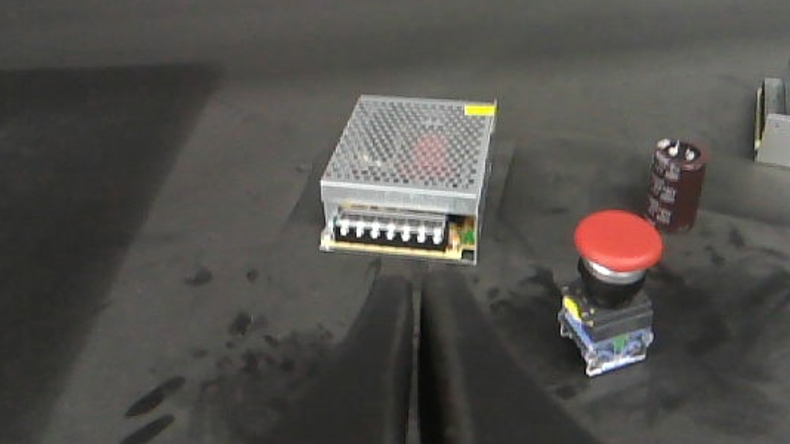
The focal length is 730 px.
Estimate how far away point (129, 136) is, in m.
0.57
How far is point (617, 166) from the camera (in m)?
0.51
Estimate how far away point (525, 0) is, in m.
0.76
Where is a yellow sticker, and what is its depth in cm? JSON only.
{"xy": [474, 110], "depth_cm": 50.5}
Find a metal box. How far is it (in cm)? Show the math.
Pixel: (406, 176)
Edges: (325, 168), (486, 183)
Size in pixels = sqrt((486 - 325)^2 + (183 - 168)^2) = 162 px
Real size ≈ 10.0 cm
Depth = focal length * real size / size in pixels = 730 * 10.0 / 162 = 45.1 cm
